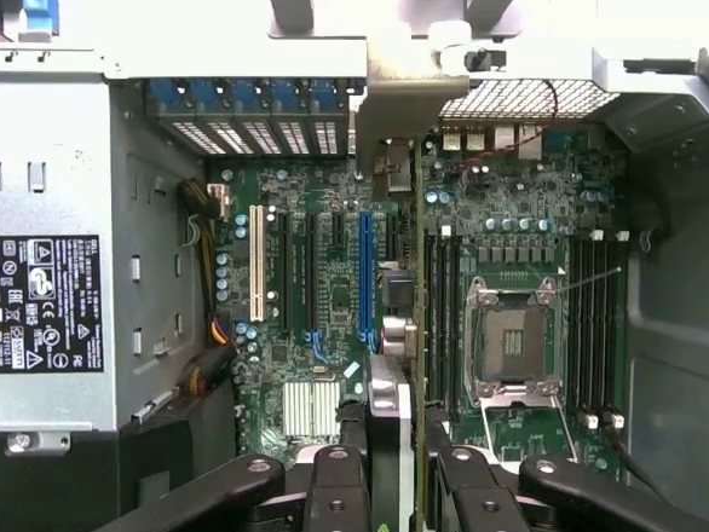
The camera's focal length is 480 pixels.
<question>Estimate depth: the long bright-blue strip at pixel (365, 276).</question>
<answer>roughly 0.362 m</answer>
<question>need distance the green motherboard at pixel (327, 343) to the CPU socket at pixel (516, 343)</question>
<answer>roughly 0.148 m</answer>
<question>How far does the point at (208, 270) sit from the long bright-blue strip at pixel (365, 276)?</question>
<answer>roughly 0.118 m</answer>
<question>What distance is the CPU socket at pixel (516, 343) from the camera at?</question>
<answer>roughly 0.370 m</answer>
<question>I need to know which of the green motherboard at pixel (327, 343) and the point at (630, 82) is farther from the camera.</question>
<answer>the green motherboard at pixel (327, 343)</answer>
